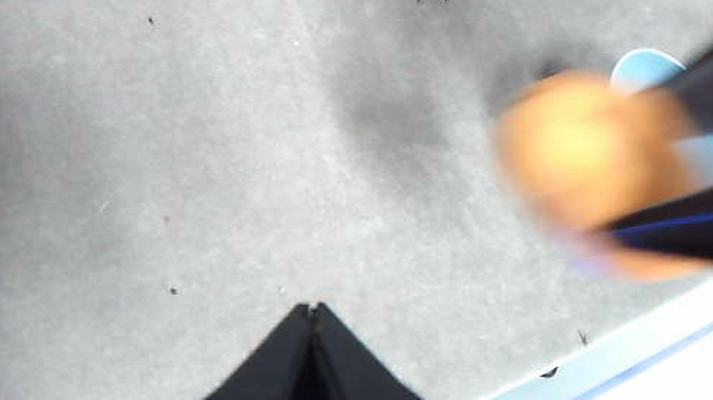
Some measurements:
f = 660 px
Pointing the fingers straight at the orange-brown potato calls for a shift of 9.3cm to the right and 0.7cm up.
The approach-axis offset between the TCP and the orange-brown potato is 11.0cm.
